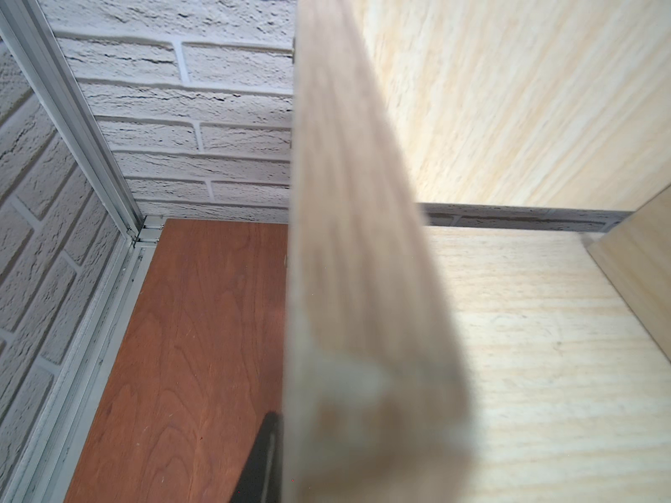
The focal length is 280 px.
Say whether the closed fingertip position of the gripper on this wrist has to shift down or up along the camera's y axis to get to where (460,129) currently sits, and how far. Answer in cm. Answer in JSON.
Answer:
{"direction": "up", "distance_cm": 10.1}

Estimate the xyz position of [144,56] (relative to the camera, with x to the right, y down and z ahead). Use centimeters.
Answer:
(-22.9, -21.8, 31.4)

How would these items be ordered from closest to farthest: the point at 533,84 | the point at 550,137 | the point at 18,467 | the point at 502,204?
the point at 533,84, the point at 550,137, the point at 502,204, the point at 18,467

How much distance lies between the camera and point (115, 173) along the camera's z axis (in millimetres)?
417

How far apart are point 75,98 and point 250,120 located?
22.3cm

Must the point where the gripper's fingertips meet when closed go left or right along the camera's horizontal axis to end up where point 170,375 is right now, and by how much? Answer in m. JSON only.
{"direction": "left", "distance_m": 0.201}

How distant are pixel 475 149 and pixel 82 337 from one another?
524 mm

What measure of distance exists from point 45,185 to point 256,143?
0.897 feet

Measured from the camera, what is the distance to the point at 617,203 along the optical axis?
172 mm

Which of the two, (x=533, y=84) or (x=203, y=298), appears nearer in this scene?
(x=533, y=84)

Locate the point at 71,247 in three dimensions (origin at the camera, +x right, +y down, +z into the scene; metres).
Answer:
(-0.377, -0.005, 0.361)

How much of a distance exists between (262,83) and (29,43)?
9.88 inches

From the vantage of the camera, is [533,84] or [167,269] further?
[167,269]

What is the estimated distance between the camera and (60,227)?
0.339m

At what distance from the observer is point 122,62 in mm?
316

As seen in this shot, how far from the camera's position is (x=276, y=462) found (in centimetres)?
7.4

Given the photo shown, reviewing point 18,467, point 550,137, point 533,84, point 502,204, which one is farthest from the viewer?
point 18,467

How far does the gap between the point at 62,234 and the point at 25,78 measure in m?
0.176

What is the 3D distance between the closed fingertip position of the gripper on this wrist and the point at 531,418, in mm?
101

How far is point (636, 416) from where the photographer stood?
0.132 meters

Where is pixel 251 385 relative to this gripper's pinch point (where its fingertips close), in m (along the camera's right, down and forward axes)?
(-0.097, 0.108, 0.253)

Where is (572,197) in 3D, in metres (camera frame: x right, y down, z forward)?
(0.129, -0.028, 0.171)

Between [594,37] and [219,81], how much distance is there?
0.357 m

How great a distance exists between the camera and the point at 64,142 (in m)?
0.337

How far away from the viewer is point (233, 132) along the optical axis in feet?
1.291

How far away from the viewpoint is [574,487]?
12.6 centimetres

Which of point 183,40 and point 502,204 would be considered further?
point 183,40
